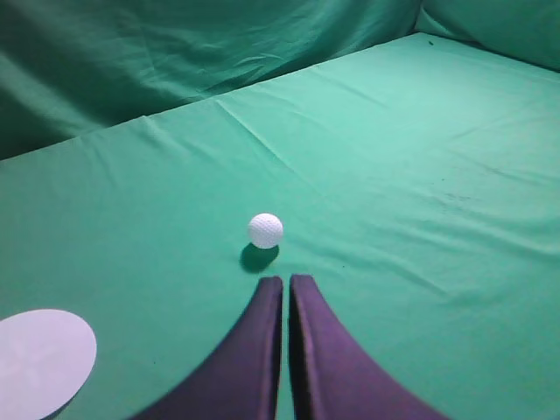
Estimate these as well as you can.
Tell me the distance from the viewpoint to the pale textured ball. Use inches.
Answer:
18.3 inches.
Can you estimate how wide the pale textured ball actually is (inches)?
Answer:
1.5 inches.
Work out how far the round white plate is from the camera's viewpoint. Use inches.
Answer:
15.8 inches.
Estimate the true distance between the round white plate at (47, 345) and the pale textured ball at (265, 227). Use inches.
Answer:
9.2 inches.
